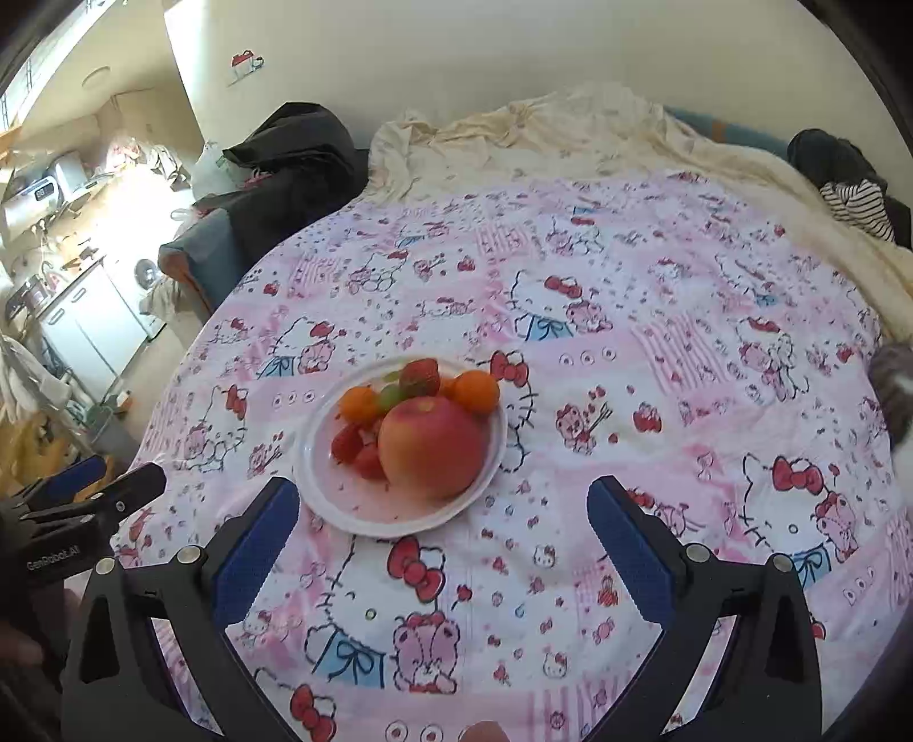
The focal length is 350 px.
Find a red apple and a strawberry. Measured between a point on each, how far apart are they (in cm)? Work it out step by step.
Red apple: at (432, 447), depth ≈ 24.3 cm
Strawberry: at (347, 444), depth ≈ 31.2 cm
Gap in the image plane ≈ 8.2 cm
Depth gap = 31.2 - 24.3 = 6.9 cm
Distance = sqrt(gap in the image plane^2 + depth gap^2) = sqrt(8.2^2 + 6.9^2) = 10.7 cm
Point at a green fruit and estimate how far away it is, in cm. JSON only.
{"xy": [391, 395], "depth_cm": 30.8}
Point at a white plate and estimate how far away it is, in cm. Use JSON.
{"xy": [347, 500], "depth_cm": 28.8}
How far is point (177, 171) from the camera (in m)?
1.981
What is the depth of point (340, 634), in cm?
19.1
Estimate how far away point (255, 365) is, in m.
0.420
